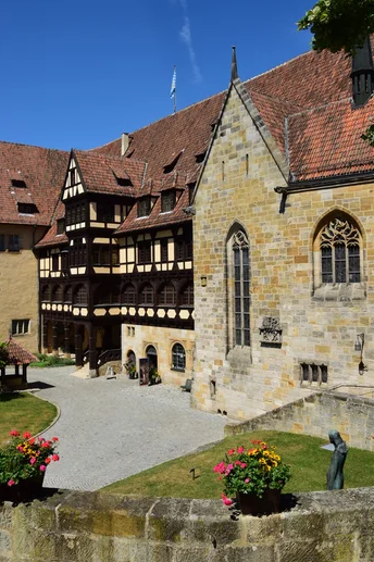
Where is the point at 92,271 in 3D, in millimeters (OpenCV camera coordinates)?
(-5553, -586, 30492)

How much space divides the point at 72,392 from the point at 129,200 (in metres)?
11.9

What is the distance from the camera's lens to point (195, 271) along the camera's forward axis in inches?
867

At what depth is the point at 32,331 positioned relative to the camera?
38.6 metres

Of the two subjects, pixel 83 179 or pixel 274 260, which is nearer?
pixel 274 260

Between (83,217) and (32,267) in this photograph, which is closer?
(83,217)

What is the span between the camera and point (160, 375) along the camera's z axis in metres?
28.0

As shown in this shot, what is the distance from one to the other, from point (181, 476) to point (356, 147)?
11.3 metres

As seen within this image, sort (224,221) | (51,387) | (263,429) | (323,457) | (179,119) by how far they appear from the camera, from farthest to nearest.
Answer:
1. (179,119)
2. (51,387)
3. (224,221)
4. (263,429)
5. (323,457)

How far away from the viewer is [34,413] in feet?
72.0

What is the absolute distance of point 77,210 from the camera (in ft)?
103

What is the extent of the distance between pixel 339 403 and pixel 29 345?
2875cm

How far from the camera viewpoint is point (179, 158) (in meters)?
29.6

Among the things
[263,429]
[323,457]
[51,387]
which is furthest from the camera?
[51,387]

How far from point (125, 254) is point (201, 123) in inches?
357

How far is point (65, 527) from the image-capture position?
18.0 feet

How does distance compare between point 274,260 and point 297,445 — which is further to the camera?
point 274,260

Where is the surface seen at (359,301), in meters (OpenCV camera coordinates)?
(5.31, 0.63, 15.85)

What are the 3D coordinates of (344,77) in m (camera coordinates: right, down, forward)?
(6.63, -8.58, 21.40)

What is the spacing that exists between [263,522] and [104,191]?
26563 millimetres

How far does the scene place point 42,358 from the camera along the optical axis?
3671 cm

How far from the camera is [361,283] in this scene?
16006mm

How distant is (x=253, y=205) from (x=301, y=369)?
618 centimetres
